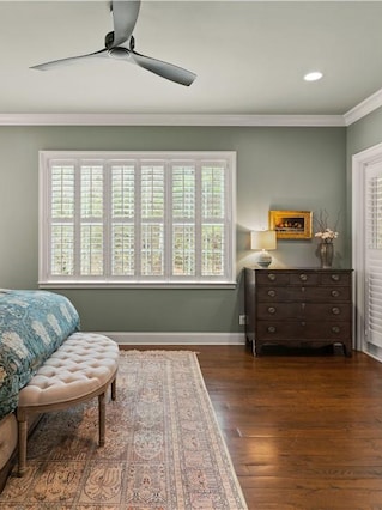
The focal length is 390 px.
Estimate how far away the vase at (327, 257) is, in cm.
463.7
